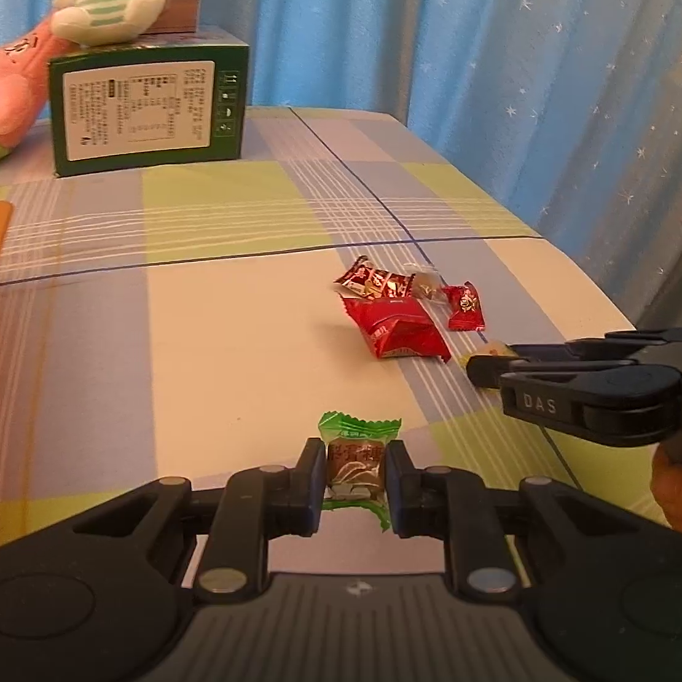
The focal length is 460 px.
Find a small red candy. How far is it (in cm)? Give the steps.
Position in the image: (395, 327)
Edge pixels: (394, 356), (398, 298)
Apparent size = sqrt((398 - 394)**2 + (356 - 298)**2) = 58 px
Physical size ~ 3.5 cm
Depth = focal length * physical size / apparent size = 460 * 3.5 / 58 = 27.8 cm
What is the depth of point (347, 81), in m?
0.71
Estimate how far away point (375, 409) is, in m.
0.25
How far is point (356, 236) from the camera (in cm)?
37.6
